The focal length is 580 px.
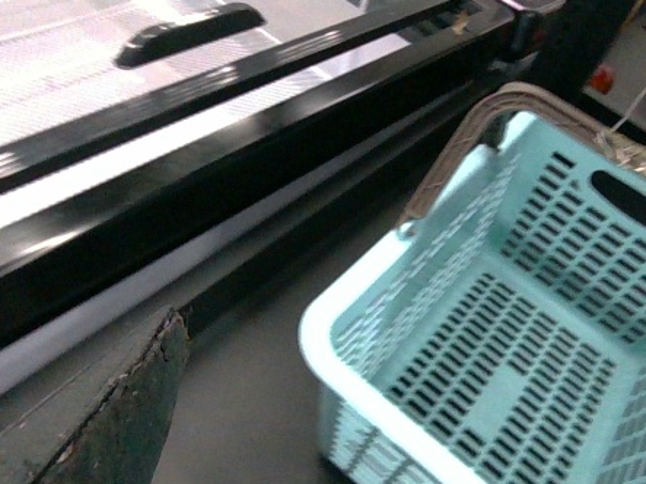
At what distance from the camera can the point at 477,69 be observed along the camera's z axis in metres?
0.828

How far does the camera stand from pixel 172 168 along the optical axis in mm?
466

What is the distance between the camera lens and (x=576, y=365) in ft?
2.007

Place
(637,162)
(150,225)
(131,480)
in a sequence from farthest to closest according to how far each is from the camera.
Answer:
(150,225)
(637,162)
(131,480)

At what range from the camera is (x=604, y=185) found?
0.562m

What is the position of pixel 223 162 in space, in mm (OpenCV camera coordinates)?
(-82, -67, 489)

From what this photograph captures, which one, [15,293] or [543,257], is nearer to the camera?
[15,293]

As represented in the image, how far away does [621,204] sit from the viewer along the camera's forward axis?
56.0cm

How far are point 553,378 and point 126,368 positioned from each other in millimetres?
590

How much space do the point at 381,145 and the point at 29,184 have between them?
1.293 feet

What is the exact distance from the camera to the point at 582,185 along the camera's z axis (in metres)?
0.575

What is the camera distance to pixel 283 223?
579 mm

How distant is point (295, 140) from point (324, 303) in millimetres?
239

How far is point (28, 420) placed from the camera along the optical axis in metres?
0.074

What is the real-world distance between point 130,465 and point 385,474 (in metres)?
0.352

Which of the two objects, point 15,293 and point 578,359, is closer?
point 15,293

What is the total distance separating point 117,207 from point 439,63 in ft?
1.484

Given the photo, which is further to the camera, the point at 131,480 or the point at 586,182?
the point at 586,182

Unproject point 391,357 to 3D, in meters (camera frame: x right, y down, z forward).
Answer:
(0.068, 0.113, 0.571)

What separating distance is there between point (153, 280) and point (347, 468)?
22.3 centimetres

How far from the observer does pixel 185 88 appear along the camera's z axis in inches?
21.14

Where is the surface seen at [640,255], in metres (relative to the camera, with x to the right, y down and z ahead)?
(0.325, 0.014, 0.575)

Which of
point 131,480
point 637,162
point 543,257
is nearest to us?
point 131,480
